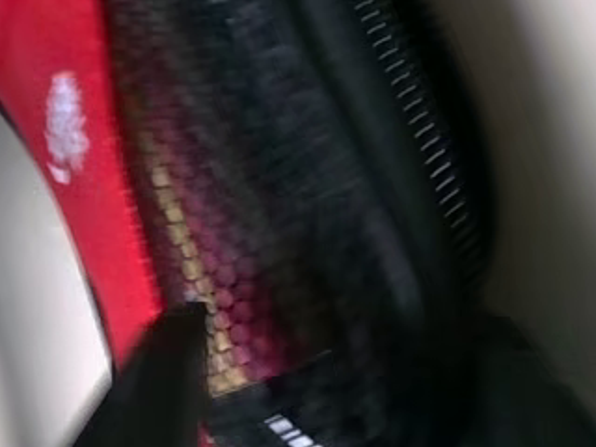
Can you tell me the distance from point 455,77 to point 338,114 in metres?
0.024

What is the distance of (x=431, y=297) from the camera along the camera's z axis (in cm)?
9.9

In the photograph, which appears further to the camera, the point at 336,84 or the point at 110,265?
the point at 110,265

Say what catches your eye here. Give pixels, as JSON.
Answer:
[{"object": "mesh", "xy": [207, 231]}]

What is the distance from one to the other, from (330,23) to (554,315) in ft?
0.189

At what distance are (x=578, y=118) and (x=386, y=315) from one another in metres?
0.039

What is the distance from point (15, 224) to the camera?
0.250 meters

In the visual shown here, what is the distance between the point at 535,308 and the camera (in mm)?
119

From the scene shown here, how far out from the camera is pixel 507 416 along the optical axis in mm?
89

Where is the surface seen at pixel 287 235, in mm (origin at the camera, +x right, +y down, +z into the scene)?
(-2, 2, 108)

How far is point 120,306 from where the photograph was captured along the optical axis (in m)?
0.143

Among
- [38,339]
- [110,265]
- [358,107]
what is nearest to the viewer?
[358,107]

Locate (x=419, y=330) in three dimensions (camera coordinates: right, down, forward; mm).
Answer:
(17, 15, 100)

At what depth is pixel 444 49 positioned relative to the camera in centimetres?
11.3

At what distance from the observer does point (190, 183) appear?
117 millimetres

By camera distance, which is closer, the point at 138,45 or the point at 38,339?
the point at 138,45

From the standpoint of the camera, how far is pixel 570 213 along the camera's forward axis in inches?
4.37

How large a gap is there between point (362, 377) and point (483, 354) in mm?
18
